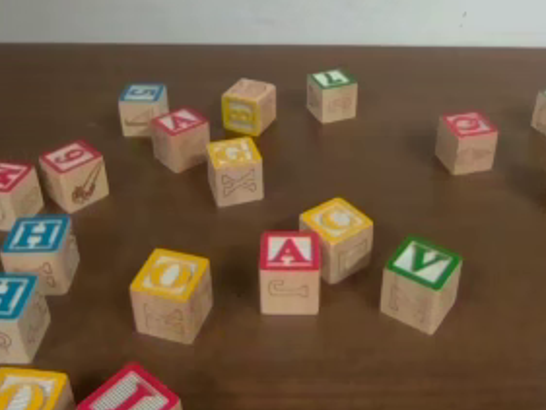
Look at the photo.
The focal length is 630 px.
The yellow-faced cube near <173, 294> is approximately 4.0 cm in width.
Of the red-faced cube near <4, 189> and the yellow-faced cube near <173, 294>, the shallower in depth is the yellow-faced cube.
